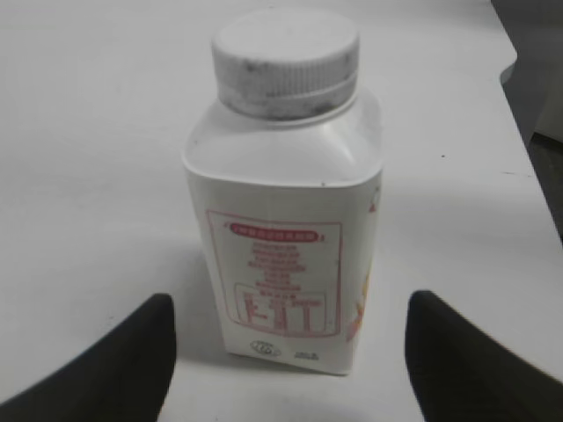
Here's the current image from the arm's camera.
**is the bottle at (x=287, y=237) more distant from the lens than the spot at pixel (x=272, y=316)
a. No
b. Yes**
a

